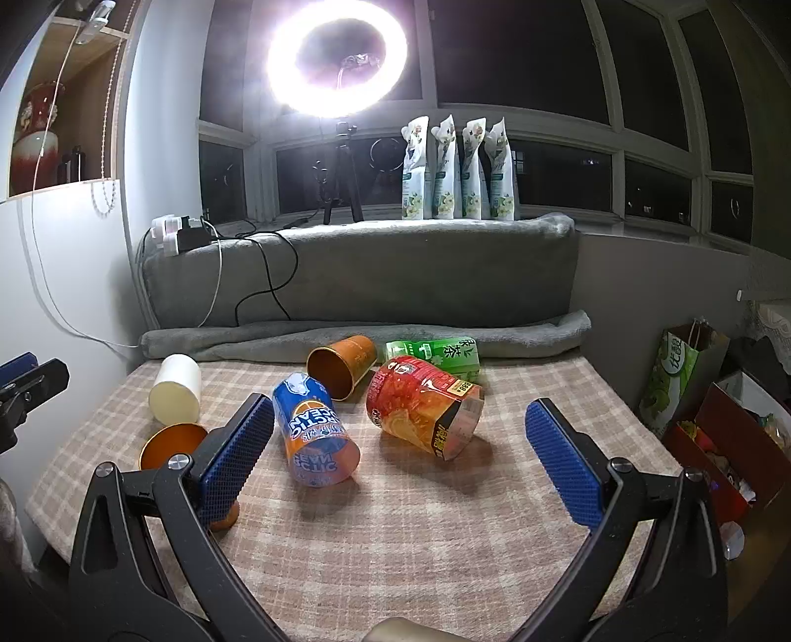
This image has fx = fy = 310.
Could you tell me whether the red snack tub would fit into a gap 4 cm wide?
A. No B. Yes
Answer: A
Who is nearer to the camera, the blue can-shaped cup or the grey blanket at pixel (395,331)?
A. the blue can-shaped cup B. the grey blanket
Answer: A
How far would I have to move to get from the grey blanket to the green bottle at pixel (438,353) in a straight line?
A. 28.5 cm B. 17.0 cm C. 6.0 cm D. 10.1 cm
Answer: D
